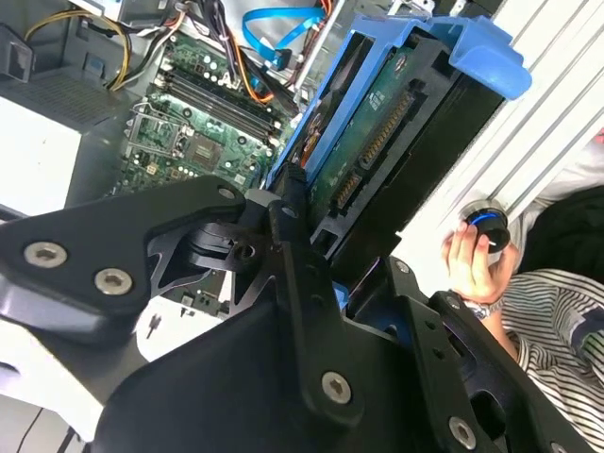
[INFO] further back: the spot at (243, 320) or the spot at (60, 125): the spot at (60, 125)
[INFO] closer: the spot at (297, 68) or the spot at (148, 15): the spot at (148, 15)
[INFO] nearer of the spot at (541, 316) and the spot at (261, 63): the spot at (261, 63)
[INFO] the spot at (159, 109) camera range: 0.461 m
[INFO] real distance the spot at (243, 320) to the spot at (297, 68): 0.360 m
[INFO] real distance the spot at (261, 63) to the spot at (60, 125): 0.205 m
